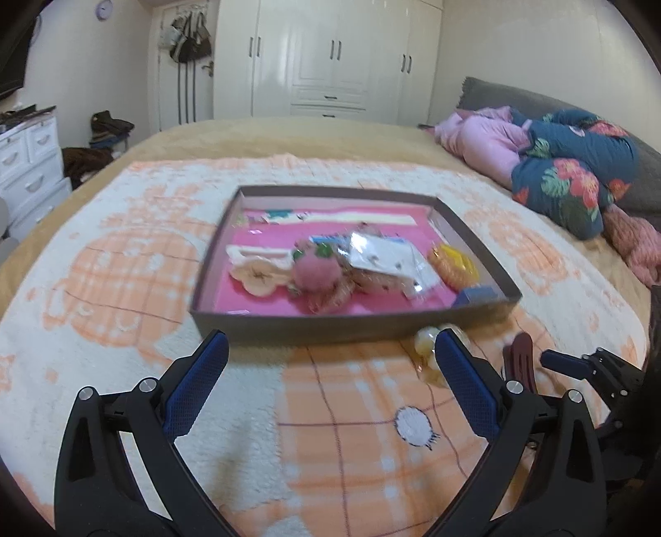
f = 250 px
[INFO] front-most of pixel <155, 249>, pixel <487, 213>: Pixel <155, 249>.
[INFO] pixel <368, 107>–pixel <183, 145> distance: 225 centimeters.
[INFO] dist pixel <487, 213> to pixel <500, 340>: 33 centimeters.
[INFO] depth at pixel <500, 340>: 20 centimeters.
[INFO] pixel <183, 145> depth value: 69 centimeters.
